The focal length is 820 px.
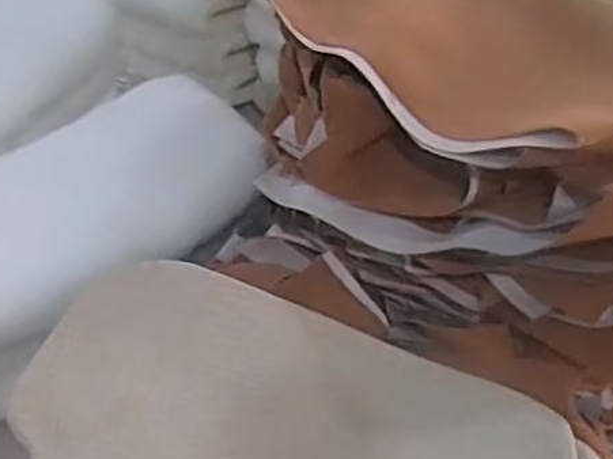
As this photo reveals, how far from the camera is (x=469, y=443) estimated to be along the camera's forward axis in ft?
2.093

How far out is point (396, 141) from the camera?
70.5 centimetres

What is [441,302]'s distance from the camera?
759 mm

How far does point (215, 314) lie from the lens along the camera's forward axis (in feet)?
2.416

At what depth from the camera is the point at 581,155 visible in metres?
0.606

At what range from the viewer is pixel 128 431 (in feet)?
2.184

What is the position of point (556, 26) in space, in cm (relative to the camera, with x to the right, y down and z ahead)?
(22.3, -17.9, 74.0)

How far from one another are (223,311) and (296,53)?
246 millimetres

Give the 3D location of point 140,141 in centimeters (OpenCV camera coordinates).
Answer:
(-17.6, -9.1, 91.1)

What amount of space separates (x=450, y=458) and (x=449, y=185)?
0.228 metres

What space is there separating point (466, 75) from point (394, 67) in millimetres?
61

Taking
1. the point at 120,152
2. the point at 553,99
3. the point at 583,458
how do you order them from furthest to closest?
the point at 120,152, the point at 553,99, the point at 583,458

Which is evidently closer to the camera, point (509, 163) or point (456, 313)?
point (509, 163)

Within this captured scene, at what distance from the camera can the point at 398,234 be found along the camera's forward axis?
71.9 cm

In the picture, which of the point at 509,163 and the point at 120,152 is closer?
the point at 509,163

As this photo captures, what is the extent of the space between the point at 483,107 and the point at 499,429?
0.869ft

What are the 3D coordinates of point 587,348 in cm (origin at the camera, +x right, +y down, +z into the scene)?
(24.0, 10.1, 67.3)

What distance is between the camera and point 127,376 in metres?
0.693

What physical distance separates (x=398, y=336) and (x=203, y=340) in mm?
198

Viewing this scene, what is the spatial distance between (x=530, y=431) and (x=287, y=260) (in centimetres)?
28.6

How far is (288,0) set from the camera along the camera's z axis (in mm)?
743

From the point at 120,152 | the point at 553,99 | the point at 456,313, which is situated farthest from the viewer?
the point at 120,152

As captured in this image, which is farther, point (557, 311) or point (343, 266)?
point (343, 266)
